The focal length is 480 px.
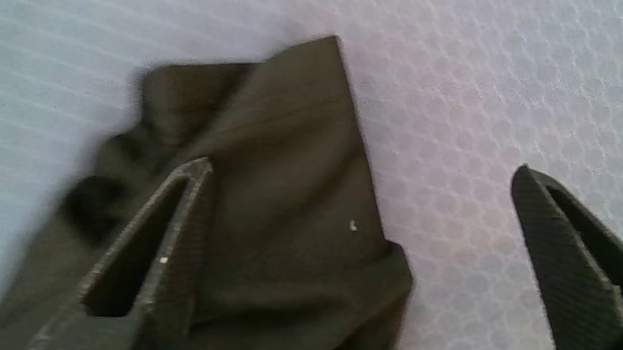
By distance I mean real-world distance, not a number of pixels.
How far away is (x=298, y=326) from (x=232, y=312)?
0.014 metres

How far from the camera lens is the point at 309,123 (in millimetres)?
99

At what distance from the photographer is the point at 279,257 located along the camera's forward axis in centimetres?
9.8

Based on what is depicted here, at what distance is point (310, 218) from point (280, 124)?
20 millimetres

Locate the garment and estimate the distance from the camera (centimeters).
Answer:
(276,210), 9.6 centimeters

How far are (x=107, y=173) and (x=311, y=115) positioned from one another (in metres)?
0.047

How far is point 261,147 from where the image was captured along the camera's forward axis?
9.5 cm

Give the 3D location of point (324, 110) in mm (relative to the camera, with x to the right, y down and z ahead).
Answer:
(3, -14, 102)

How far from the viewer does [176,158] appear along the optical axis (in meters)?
0.102

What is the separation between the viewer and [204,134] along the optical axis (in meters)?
0.099

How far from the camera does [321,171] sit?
3.84 inches

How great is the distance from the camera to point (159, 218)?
0.071m

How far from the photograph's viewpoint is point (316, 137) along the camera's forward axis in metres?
0.099

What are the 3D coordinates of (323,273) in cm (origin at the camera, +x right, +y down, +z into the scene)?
(0.2, 2.1, 9.8)

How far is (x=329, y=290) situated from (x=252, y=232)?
0.020m
